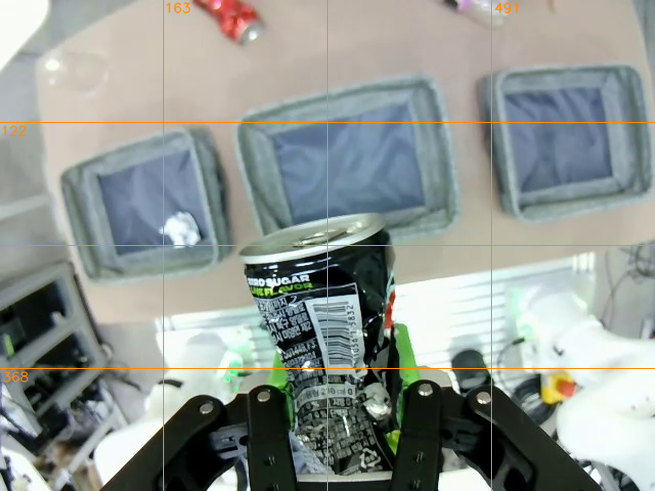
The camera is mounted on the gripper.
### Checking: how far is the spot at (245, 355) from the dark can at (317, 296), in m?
0.785 m.

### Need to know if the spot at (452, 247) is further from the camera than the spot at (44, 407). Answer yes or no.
No.

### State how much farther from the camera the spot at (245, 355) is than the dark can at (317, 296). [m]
0.731 m.

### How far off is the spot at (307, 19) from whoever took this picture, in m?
0.501 m.

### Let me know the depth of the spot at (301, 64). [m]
0.524 m.

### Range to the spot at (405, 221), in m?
0.566 m.

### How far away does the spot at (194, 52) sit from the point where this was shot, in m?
0.529 m.

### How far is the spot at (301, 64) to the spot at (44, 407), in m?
1.698 m.

